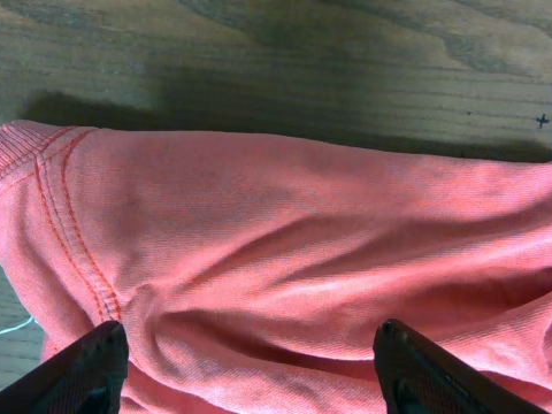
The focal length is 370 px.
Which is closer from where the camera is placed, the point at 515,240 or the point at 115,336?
the point at 115,336

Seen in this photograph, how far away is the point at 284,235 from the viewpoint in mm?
146

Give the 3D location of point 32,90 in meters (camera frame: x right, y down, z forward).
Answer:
(-0.095, -0.045, 0.138)

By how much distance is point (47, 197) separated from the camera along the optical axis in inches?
5.07

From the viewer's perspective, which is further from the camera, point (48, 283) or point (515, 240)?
point (515, 240)

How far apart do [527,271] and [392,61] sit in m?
0.106

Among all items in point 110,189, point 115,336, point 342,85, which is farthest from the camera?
point 342,85

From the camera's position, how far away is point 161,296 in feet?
0.466

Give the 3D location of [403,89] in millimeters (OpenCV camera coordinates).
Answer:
(52, -49, 158)

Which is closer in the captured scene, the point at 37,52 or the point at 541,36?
the point at 37,52

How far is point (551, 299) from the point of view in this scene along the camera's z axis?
16.1 centimetres

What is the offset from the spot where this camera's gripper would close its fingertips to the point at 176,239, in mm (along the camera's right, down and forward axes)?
(-30, -22, 43)

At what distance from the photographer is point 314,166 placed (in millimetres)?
147

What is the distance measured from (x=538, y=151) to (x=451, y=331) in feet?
0.288

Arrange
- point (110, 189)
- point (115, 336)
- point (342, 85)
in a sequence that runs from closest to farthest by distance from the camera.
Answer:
point (115, 336) < point (110, 189) < point (342, 85)

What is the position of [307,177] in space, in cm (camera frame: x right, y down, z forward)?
(1.2, -1.1, 14.6)

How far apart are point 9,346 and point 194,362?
8.2 cm

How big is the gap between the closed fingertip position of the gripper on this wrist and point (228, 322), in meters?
0.057

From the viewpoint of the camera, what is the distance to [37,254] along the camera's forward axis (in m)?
0.133

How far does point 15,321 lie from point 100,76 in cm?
10.8

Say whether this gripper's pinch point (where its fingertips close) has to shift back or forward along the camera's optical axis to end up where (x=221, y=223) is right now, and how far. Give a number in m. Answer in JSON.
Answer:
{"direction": "forward", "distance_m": 0.045}

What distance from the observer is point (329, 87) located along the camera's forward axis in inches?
6.06

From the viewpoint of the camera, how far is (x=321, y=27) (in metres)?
0.150

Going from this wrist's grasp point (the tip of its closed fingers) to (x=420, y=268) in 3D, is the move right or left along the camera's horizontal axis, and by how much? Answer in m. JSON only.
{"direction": "right", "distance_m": 0.066}

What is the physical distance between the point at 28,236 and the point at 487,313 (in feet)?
0.616

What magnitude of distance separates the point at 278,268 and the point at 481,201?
0.089 m

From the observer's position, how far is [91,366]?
0.239ft
